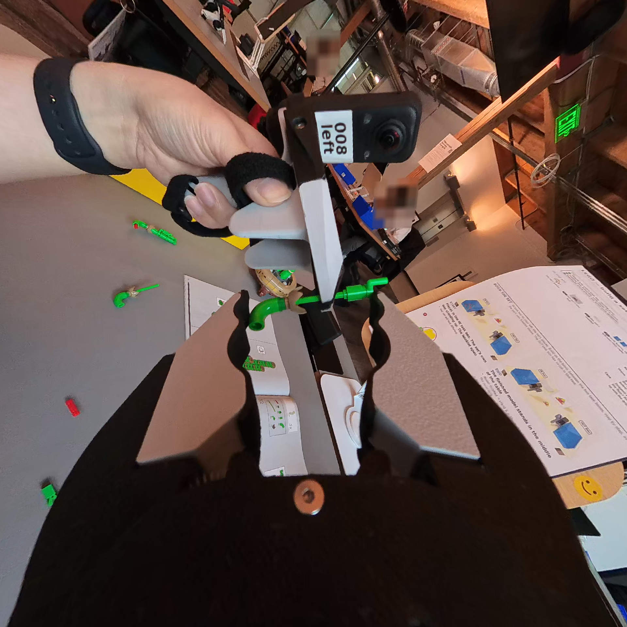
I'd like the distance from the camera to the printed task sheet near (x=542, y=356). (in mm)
384
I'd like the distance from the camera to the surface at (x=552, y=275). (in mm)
454
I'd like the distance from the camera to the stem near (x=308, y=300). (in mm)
137
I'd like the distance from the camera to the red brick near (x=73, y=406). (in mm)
232
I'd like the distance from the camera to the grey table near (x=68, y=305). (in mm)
276
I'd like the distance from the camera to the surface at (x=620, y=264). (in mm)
4337
